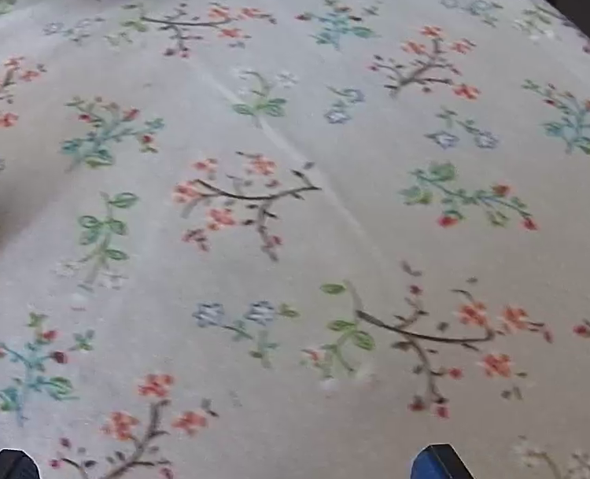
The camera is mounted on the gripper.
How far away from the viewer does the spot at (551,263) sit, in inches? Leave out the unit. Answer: 7.9
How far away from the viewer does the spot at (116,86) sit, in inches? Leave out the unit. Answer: 9.9
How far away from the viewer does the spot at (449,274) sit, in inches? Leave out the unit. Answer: 7.9
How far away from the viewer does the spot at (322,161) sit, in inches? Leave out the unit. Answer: 8.9
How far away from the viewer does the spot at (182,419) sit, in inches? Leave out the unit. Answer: 6.8
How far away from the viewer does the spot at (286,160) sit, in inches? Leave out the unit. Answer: 8.9
